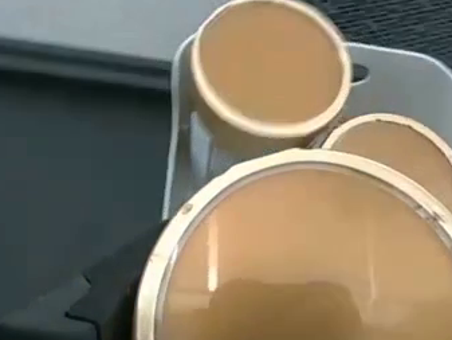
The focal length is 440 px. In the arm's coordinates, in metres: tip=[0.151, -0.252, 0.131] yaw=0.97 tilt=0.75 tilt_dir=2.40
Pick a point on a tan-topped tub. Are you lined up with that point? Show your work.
Tan-topped tub: at (317, 285)
Going straight down, the gripper lands at: (306, 240)
Gap right in the picture ≈ -0.005 m (measured in the arm's xy plane; from this camera angle, the point appears right of the landing spot)
Gap up in the picture ≈ -0.014 m
Picture right, in the arm's axes = (cos(yaw), sin(yaw)) = (cos(0.97), sin(0.97)) = (0.565, 0.825)
Picture up, in the arm's axes = (-sin(yaw), cos(yaw)) = (-0.825, 0.565)
Move = gap right × picture right + gap up × picture up = -0.005 × (0.565, 0.825) + (-0.014) × (-0.825, 0.565) = (0.009, -0.012) m
Target = tip + move = (0.151, -0.252) + (0.009, -0.012) = (0.160, -0.264) m
Distance to move = √(0.009² + (-0.012)²) = 0.015 m
Lined up (within 0.02 m)? 0.015 < 0.02, so yes
